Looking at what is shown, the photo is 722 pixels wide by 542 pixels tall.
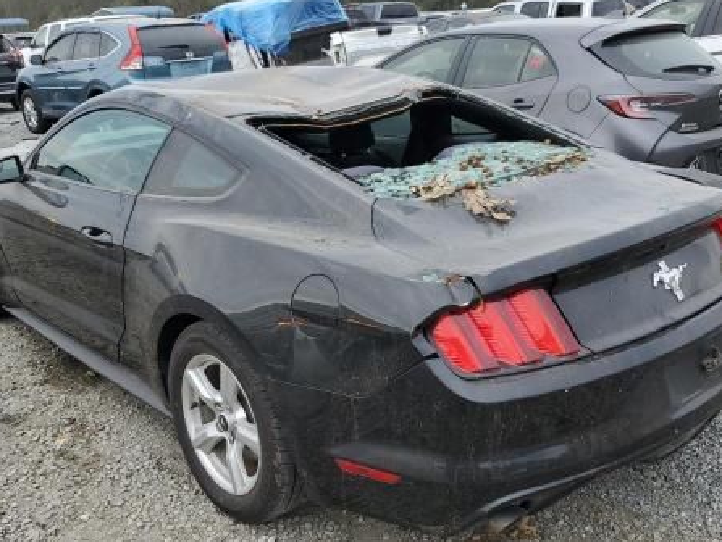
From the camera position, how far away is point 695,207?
8.38 feet

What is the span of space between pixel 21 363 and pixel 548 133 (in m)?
2.90

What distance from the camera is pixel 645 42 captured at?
5.97 metres

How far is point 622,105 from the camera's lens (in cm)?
564

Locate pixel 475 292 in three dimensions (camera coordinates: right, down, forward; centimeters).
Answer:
(30, 6, 204)

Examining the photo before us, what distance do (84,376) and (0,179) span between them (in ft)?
3.46

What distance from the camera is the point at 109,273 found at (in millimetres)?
3103

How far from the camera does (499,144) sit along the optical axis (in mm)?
3319

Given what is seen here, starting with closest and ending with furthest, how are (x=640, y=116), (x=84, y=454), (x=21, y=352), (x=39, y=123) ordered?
(x=84, y=454)
(x=21, y=352)
(x=640, y=116)
(x=39, y=123)

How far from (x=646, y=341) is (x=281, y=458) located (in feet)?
3.73

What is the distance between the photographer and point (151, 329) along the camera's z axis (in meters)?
2.87

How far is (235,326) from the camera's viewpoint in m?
2.44

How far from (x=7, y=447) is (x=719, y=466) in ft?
9.42

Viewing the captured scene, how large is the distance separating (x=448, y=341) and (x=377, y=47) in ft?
36.3

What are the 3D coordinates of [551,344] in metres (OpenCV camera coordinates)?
(0.51, 0.20, 2.11)

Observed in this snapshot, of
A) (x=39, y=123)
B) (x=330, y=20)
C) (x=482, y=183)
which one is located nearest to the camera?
(x=482, y=183)

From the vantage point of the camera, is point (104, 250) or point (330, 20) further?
point (330, 20)

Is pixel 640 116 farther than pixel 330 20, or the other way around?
pixel 330 20

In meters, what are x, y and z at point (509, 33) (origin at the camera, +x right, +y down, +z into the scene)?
(1.18, -1.89, 6.34)

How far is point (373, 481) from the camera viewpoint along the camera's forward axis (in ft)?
7.28

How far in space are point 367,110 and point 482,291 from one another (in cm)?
134

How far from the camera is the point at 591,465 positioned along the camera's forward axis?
2.17m

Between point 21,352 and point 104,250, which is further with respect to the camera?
point 21,352
